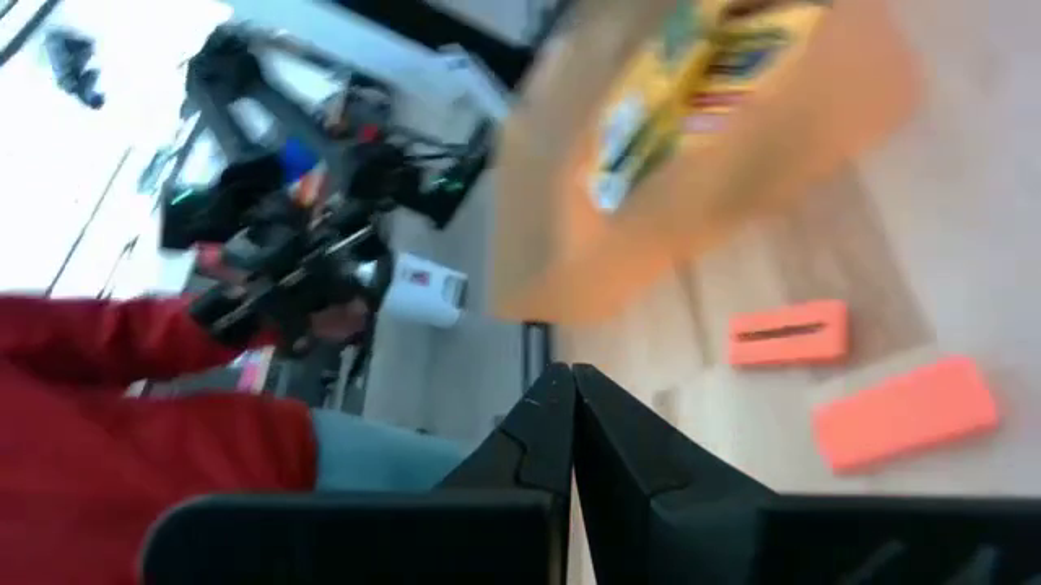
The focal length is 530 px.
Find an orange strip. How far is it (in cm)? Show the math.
Pixel: (931, 407)
Edges: (892, 378), (914, 450)
Size in pixels = √((914 − 892)² + (450 − 378)²) = 75 px
Real size ≈ 2.3 cm
Distance = focal length × real size / size in pixels = 530 × 2.3 / 75 = 16.3 cm
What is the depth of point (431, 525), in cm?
3.5
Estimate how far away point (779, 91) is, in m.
0.202
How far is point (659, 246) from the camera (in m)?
0.285
